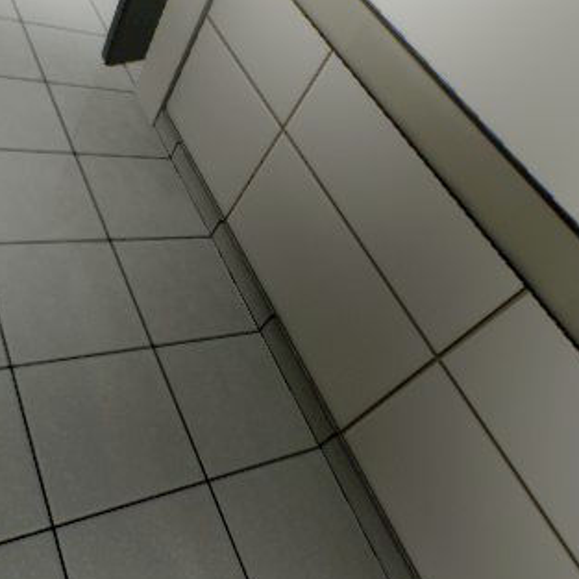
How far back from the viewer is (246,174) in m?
2.39

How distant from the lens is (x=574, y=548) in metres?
1.57

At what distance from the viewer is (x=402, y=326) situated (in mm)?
1894

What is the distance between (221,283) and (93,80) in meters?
1.33

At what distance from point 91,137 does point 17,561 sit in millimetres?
1820

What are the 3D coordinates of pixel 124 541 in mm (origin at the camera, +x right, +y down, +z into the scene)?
(-464, 696, 1601)

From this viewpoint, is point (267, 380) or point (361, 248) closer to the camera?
point (361, 248)

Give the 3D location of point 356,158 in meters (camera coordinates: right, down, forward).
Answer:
(0.20, -0.43, 1.97)

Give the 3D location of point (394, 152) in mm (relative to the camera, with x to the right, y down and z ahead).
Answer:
(304, -419, 1862)

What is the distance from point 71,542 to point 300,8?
5.97 ft

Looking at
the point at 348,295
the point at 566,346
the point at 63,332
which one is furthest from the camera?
the point at 348,295

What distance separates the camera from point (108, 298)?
6.82 feet

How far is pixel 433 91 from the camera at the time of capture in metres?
1.69

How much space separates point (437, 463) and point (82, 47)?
264cm

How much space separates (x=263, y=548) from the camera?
182 centimetres

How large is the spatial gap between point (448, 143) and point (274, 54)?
88cm

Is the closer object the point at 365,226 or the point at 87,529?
the point at 87,529

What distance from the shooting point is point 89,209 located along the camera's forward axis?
7.55 feet

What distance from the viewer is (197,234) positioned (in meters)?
2.55

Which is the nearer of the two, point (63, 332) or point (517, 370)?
point (517, 370)

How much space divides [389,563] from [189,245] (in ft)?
4.55

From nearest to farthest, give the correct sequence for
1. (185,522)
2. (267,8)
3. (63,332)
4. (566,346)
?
(566,346), (185,522), (63,332), (267,8)

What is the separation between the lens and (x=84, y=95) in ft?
9.03
